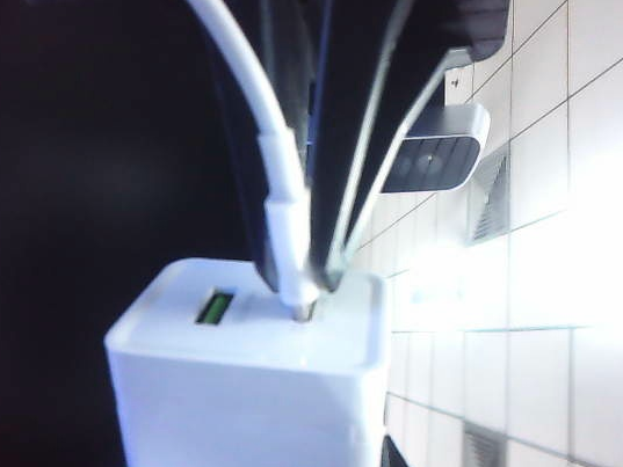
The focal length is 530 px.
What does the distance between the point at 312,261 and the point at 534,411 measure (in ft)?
9.51

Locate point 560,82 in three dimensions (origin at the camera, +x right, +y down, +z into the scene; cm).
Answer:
(136.5, -82.6, 292.8)

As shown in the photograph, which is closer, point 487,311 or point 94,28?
point 94,28

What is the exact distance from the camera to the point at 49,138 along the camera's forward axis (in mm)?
414

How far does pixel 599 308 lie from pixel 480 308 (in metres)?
0.93

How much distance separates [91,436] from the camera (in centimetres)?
37.3

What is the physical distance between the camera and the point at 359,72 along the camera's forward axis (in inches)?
3.38

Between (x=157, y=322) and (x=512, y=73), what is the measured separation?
3744mm

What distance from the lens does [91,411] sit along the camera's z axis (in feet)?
1.23

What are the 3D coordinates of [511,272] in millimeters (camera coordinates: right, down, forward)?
(1133, 224, 3019)

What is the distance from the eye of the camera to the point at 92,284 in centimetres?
39.2

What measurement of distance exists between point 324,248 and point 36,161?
1.286ft

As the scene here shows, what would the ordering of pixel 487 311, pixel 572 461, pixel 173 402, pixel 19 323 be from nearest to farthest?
pixel 173 402 < pixel 19 323 < pixel 572 461 < pixel 487 311

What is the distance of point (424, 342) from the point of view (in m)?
3.89

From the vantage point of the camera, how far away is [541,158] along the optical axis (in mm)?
2954

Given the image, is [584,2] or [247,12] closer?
[247,12]

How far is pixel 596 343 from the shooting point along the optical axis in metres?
2.32
